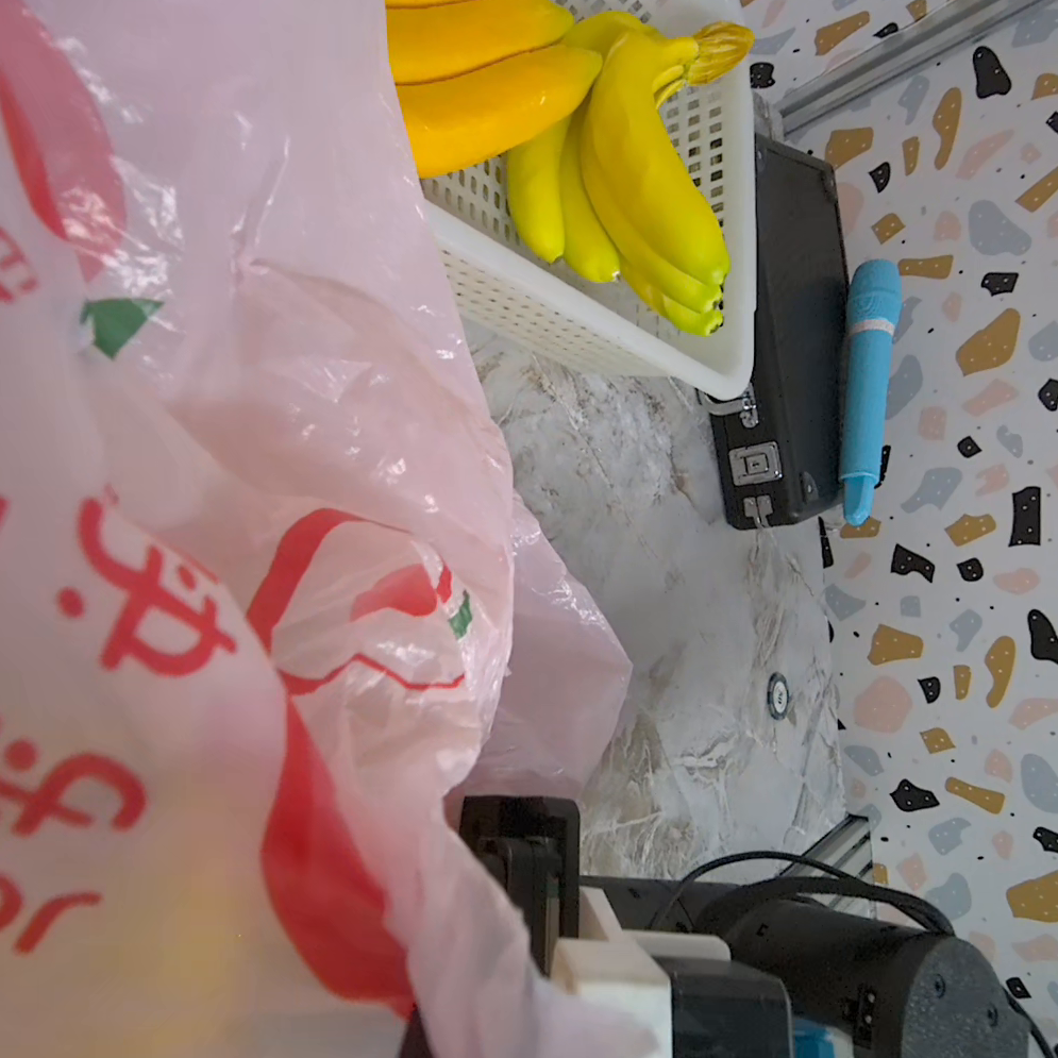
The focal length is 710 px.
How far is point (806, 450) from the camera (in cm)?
59.0
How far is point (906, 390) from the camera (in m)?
0.74
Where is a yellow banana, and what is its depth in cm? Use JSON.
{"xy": [493, 107], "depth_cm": 36.7}
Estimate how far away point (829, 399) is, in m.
0.64
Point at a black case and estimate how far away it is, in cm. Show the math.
Location: (777, 435)
Edges: (773, 526), (788, 146)
Span in the image = sqrt((788 - 773)^2 + (526 - 146)^2) = 380 px
Physical span ≈ 30.6 cm
Depth = focal length * physical span / span in the image = 710 * 30.6 / 380 = 57.2 cm
